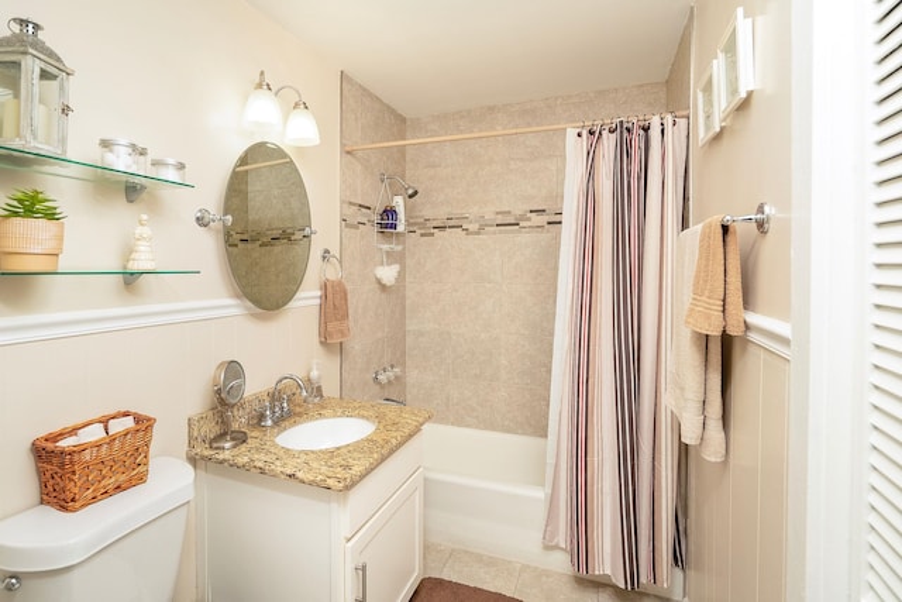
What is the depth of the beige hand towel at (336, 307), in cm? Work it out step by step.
Endpoints: (334, 278), (334, 344)
True size ≈ 31.2 cm
Size in pixels = 344 - 278 = 66 px
Focal length ≈ 410 px
Depth = focal length · true size / size in pixels = 410 · 31.2 / 66 = 193.8 cm
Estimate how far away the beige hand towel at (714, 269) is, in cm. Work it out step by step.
Endpoints: (712, 217), (715, 336)
True size ≈ 28.7 cm
Size in pixels = √((715 - 712)² + (336 - 217)²) = 119 px
Depth = focal length · true size / size in pixels = 410 · 28.7 / 119 = 98.9 cm
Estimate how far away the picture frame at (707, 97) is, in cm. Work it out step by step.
Endpoints: (711, 61), (715, 136)
True size ≈ 24.7 cm
Size in pixels = √((715 - 711)² + (136 - 61)²) = 75 px
Depth = focal length · true size / size in pixels = 410 · 24.7 / 75 = 135.0 cm
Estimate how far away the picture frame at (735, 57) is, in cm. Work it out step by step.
Endpoints: (735, 10), (738, 107)
True size ≈ 24.7 cm
Size in pixels = √((738 - 735)² + (107 - 10)²) = 97 px
Depth = focal length · true size / size in pixels = 410 · 24.7 / 97 = 104.4 cm
